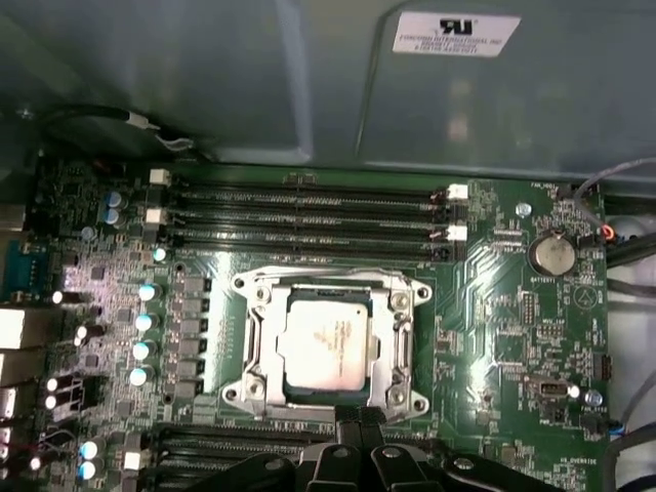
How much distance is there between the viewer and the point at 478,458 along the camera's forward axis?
0.103m

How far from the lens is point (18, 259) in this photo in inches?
7.94

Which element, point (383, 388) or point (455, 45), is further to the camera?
point (383, 388)

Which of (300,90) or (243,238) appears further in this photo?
(243,238)

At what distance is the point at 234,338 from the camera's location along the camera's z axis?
206mm

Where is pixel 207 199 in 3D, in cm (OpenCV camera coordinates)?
(-6.2, -2.8, 21.2)

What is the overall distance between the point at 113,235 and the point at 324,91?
14.1cm

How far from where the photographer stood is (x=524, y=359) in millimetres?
205

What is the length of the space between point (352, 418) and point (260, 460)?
4.6 cm

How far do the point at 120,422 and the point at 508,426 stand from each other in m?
0.194

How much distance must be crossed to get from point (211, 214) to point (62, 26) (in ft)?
0.352

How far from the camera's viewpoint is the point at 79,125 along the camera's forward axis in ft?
0.581

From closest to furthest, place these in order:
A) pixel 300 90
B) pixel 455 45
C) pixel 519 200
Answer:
pixel 455 45 → pixel 300 90 → pixel 519 200

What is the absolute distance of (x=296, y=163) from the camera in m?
0.215

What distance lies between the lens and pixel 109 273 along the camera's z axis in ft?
0.689

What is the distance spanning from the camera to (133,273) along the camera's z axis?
210 mm

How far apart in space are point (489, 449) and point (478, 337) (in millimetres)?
54

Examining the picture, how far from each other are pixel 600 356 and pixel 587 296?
0.030m

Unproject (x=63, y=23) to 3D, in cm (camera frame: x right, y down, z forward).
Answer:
(-7.6, -6.6, 11.6)

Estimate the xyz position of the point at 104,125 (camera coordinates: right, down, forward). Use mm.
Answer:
(-99, -56, 179)

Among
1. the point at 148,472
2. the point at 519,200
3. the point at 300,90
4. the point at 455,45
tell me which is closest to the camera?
the point at 455,45

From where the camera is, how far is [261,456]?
0.099 m

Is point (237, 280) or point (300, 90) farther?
point (237, 280)
